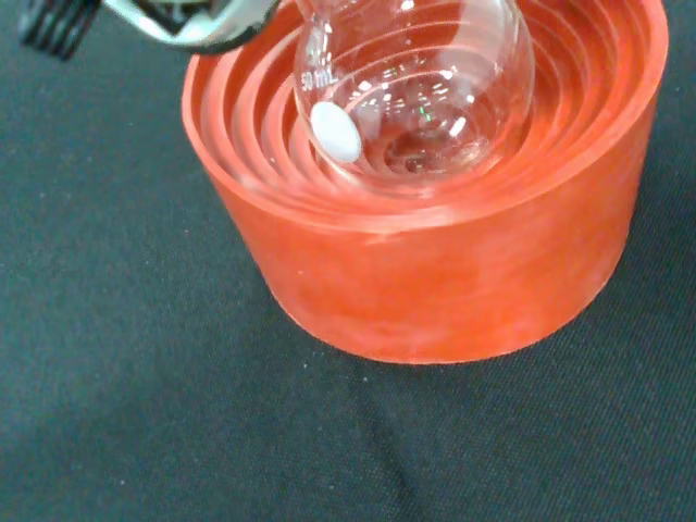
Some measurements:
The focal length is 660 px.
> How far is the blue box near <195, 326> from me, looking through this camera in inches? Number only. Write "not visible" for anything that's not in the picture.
not visible
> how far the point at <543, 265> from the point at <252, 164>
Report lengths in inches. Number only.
2.4
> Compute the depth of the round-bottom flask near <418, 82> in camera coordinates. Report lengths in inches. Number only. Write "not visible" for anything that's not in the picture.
5.2
